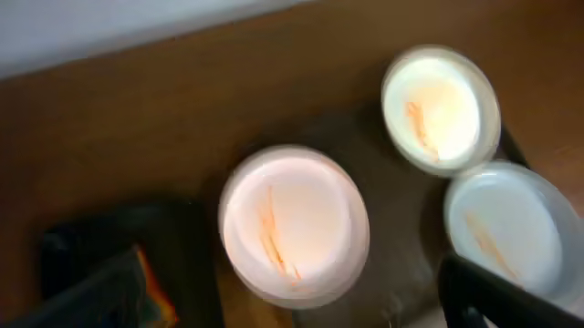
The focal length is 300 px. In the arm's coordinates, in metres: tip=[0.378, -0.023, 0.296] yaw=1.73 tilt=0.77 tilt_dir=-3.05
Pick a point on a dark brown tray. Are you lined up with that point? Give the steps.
Dark brown tray: pixel (392, 295)
Spot straight below the gripper: (275, 261)
Gap right in the picture: about 0.153 m
Gap up in the picture: about -0.042 m
Picture right, in the arm's axes = (cos(yaw), sin(yaw)) = (cos(1.73), sin(1.73)) = (-0.159, 0.987)
Picture up, in the arm's axes = (-sin(yaw), cos(yaw)) = (-0.987, -0.159)
Move = gap right * picture right + gap up * picture up = 0.153 * (-0.159, 0.987) + (-0.042) * (-0.987, -0.159) = (0.017, 0.158) m
New position = tip + move = (0.378, -0.023) + (0.017, 0.158) = (0.395, 0.135) m
Length of the move = sqrt(0.017^2 + 0.158^2) = 0.159 m
Lined up (within 0.02 m)? 0.159 >= 0.02, so no
